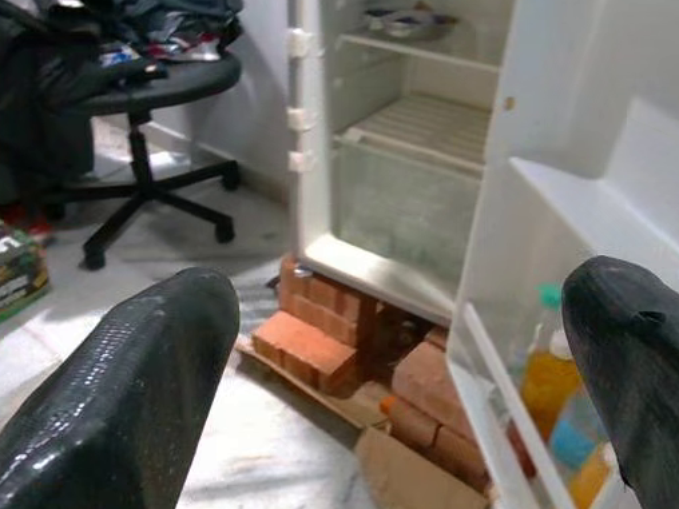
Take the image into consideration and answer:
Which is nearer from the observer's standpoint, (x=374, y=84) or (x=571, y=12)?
(x=571, y=12)

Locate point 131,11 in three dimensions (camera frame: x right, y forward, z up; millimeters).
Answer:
(-454, 1222, 533)

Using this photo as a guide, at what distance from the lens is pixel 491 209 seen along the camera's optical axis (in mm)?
632

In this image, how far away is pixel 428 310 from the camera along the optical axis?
0.931 m

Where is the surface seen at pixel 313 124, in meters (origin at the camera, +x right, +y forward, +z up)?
(-0.043, 0.926, 0.217)

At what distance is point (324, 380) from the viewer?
3.357ft

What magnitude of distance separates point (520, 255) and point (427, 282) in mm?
361

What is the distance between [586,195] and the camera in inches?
20.19

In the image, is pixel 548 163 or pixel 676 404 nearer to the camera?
pixel 676 404

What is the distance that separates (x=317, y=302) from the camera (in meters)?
1.077

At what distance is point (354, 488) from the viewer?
2.955 feet

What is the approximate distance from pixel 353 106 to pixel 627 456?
0.952 m

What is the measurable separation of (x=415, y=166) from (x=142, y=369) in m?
0.876

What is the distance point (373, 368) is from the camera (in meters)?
1.105

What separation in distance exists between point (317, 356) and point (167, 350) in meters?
0.999

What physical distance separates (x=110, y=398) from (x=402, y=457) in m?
0.888

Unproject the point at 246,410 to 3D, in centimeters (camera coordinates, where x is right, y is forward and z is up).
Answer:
(-17.5, 102.7, -29.7)

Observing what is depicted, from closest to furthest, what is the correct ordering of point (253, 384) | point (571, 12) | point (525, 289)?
point (571, 12)
point (525, 289)
point (253, 384)

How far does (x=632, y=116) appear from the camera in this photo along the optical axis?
47.7 centimetres

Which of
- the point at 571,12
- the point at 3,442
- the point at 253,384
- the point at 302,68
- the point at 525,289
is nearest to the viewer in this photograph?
the point at 3,442

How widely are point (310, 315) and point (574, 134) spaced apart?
0.683m

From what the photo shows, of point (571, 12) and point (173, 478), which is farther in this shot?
point (571, 12)

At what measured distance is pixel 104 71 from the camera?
1141mm
